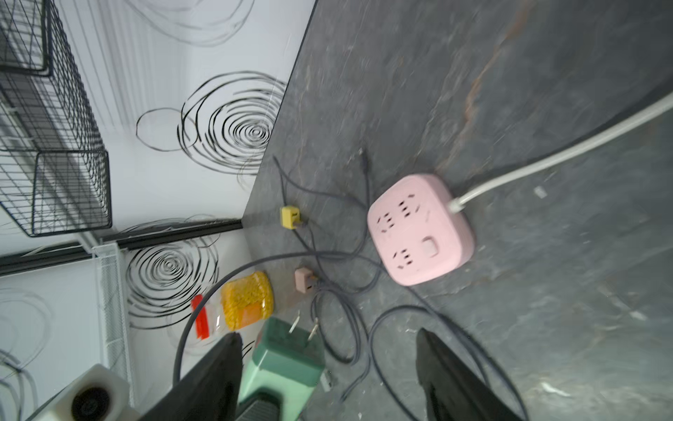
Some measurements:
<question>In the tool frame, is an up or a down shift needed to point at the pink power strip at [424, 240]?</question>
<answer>Down</answer>
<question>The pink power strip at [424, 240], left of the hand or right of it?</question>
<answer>Right</answer>
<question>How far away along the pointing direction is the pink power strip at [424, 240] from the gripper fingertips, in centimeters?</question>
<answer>13.7 cm</answer>
